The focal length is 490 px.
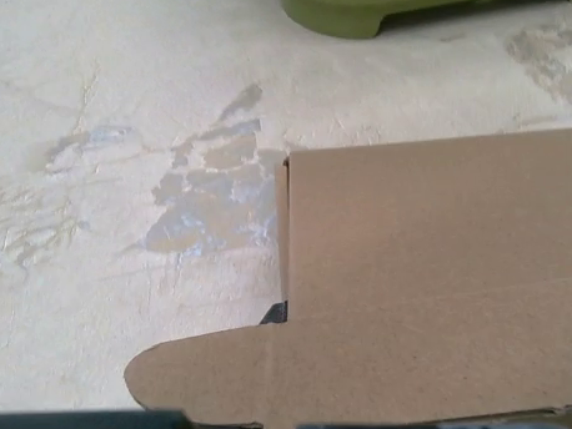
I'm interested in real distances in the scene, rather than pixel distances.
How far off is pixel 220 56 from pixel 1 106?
0.126 metres

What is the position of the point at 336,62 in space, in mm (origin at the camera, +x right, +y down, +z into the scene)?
(30, -88, 288)

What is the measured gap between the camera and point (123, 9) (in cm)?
33.8

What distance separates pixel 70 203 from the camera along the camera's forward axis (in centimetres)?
24.2

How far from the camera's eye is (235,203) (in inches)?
9.16

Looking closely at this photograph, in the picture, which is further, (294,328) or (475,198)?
(475,198)

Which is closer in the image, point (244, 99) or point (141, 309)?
point (141, 309)

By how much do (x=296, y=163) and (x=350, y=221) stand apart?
0.154 ft

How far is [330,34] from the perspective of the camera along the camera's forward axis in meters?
0.301

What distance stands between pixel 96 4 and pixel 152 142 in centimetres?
14.5

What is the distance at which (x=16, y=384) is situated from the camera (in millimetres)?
190

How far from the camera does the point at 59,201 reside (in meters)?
0.243

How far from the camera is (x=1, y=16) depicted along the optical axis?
0.344 meters

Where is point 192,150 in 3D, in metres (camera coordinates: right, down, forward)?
(-0.047, -0.033, 0.255)

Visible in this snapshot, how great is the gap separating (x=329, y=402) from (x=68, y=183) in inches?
8.53

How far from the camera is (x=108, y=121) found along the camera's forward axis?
274 millimetres

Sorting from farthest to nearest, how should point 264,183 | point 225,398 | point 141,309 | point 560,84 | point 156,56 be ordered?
point 156,56 → point 560,84 → point 264,183 → point 141,309 → point 225,398

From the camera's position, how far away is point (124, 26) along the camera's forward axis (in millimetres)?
326

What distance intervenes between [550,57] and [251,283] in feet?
0.718

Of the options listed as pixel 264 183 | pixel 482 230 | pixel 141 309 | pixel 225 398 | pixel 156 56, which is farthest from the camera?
pixel 156 56

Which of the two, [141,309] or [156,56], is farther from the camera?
[156,56]

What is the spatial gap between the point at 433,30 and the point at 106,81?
0.199 metres

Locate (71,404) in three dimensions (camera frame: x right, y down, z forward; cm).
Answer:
(-8.0, 7.1, 18.4)
